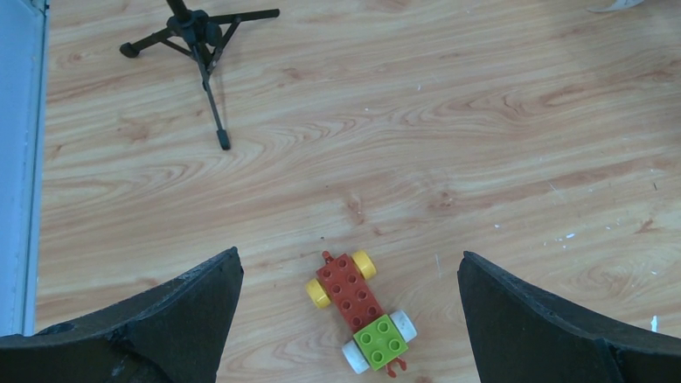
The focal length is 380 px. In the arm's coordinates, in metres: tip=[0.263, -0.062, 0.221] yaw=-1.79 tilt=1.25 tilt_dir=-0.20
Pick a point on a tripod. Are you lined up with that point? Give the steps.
Tripod: at (190, 25)
Going straight down, the gripper lands at: (363, 309)
Gap right in the image: about -0.167 m
Gap up in the image: about 0.262 m
Image right, in the arm's axes = (cos(yaw), sin(yaw)) = (cos(-1.79), sin(-1.79)) = (-0.217, -0.976)
Image up, in the arm's axes = (-sin(yaw), cos(yaw)) = (0.976, -0.217)
Move = gap right * image right + gap up * image up = -0.167 * (-0.217, -0.976) + 0.262 * (0.976, -0.217) = (0.292, 0.106) m
Goal = tip + move = (0.263, -0.062) + (0.292, 0.106) = (0.555, 0.044) m
Length of the move = sqrt(0.292^2 + 0.106^2) = 0.311 m
Lined up (within 0.02 m)? 0.311 >= 0.02, so no
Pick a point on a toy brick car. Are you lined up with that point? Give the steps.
Toy brick car: at (383, 332)
Going straight down, the gripper lands at: (363, 309)
Gap right in the image: about 0.017 m
Gap up in the image: about -0.020 m
Image right, in the arm's axes = (cos(yaw), sin(yaw)) = (cos(-1.79), sin(-1.79)) = (-0.217, -0.976)
Image up, in the arm's axes = (-sin(yaw), cos(yaw)) = (0.976, -0.217)
Move = gap right * image right + gap up * image up = 0.017 * (-0.217, -0.976) + (-0.020) * (0.976, -0.217) = (-0.023, -0.012) m
Goal = tip + move = (0.263, -0.062) + (-0.023, -0.012) = (0.240, -0.074) m
Length of the move = sqrt((-0.023)^2 + (-0.012)^2) = 0.026 m
Lined up (within 0.02 m)? 0.026 >= 0.02, so no
